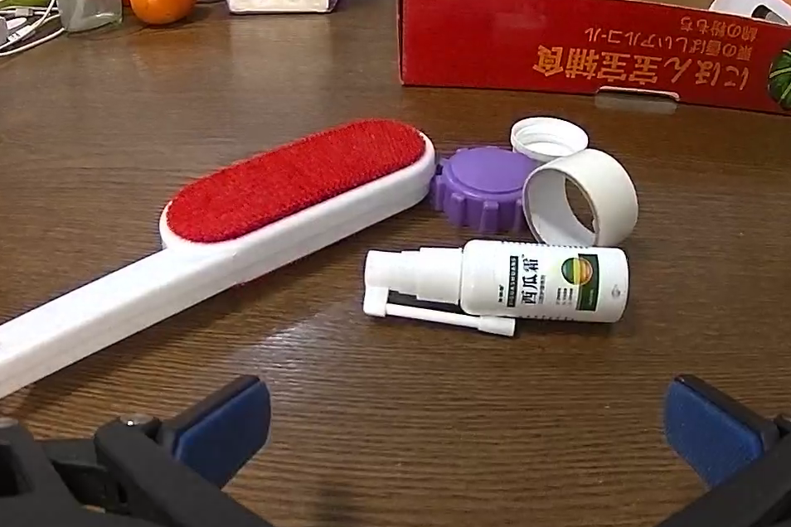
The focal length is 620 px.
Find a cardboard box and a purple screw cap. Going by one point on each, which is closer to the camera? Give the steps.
Cardboard box: at (492, 10), depth ≈ 36.6 cm
Purple screw cap: at (478, 182), depth ≈ 28.0 cm
Comparison: 28.0 < 36.6
Answer: purple screw cap
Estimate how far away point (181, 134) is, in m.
0.338
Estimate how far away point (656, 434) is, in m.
0.196
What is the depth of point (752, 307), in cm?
25.1
